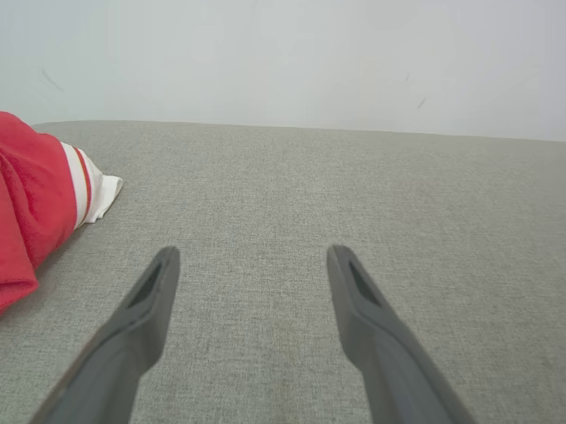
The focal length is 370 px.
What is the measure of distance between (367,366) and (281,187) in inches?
9.58

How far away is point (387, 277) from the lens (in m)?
0.24

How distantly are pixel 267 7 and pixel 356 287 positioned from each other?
1.822 feet

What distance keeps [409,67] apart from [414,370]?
0.62 m

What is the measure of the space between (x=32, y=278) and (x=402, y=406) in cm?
19.5

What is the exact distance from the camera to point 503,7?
22.39 inches

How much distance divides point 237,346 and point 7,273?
127 mm

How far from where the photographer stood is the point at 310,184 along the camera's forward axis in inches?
12.66

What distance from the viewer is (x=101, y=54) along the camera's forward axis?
0.56m

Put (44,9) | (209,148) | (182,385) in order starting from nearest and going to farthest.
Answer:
(182,385), (209,148), (44,9)

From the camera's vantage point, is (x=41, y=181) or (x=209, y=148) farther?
(x=209, y=148)

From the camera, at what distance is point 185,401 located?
0.17 m

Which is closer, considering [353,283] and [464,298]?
[353,283]

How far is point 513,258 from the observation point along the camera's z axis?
0.26 m

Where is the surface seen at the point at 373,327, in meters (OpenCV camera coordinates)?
(0.020, 0.025, 0.079)

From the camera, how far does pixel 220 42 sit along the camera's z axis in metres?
0.57

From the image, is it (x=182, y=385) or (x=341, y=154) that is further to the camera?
(x=341, y=154)

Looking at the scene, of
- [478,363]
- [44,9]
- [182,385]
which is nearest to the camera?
[182,385]

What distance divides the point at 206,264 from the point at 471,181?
0.837 ft

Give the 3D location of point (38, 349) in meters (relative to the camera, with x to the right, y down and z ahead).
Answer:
(-0.131, 0.074, 0.177)

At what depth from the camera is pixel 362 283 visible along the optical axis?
3.65 inches

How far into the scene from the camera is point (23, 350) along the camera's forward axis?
176mm

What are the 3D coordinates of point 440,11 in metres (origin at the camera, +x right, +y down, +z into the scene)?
(0.226, -0.289, 0.568)
